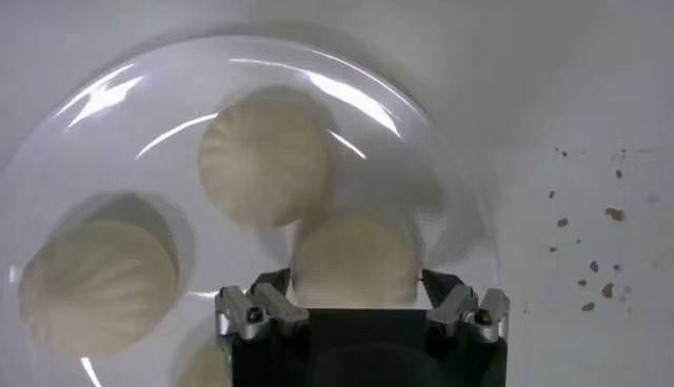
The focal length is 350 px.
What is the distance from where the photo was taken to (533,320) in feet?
0.82

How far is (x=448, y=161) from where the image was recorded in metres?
0.22

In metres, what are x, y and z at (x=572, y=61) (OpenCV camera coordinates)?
(0.170, -0.098, 0.251)

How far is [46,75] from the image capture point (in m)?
0.23

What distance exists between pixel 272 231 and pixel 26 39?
209 mm

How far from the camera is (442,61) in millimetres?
246

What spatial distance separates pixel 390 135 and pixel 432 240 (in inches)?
2.99

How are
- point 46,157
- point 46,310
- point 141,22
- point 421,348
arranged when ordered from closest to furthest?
point 421,348, point 46,310, point 46,157, point 141,22

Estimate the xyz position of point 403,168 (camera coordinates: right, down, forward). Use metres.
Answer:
(0.042, -0.017, 0.228)

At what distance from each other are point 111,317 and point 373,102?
0.635 ft

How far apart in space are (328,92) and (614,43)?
0.22 metres

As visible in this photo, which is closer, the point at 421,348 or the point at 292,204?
the point at 421,348

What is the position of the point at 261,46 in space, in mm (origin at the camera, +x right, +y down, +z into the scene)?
(-49, -91, 211)

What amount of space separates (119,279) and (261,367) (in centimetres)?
10.9

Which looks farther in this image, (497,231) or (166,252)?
(497,231)

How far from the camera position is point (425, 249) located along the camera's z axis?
23.4 cm

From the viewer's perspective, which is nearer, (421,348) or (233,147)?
(421,348)

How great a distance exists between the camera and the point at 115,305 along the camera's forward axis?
183 millimetres

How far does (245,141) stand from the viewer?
198 millimetres

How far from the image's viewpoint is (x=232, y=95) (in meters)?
0.22

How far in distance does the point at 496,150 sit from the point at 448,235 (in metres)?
0.07

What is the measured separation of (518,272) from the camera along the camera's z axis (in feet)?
0.81

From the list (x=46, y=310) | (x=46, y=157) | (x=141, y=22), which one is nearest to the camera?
(x=46, y=310)
